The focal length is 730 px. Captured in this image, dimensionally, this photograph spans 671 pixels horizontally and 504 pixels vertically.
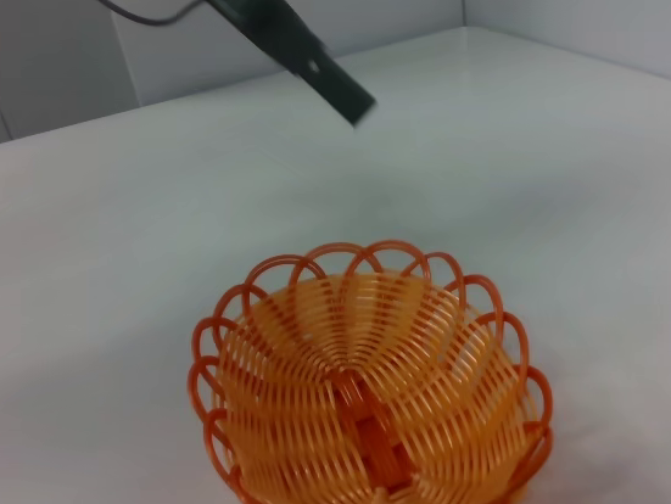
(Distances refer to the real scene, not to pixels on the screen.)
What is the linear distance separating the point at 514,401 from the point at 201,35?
2.087ft

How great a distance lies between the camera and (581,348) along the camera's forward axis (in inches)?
12.84

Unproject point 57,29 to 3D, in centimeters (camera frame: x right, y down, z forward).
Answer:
(-30.4, -24.4, 81.6)

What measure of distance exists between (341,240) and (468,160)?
13.4cm

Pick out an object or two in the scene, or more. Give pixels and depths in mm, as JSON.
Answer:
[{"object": "basket", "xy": [372, 398], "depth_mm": 313}]

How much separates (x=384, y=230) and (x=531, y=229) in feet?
0.29

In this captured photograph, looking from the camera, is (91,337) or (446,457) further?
(91,337)

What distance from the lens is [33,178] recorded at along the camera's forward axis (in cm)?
64.7

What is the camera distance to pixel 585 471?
0.872 ft

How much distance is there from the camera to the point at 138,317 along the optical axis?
0.41 m

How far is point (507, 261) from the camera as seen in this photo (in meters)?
0.40

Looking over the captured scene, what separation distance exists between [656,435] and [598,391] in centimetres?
3.1

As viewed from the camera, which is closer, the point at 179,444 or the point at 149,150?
the point at 179,444

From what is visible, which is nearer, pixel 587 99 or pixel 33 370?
pixel 33 370

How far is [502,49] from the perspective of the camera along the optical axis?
2.525 feet

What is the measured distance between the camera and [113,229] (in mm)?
524

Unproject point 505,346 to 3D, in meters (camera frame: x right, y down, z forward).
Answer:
(0.078, 0.043, 0.337)

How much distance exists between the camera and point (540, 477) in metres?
0.27
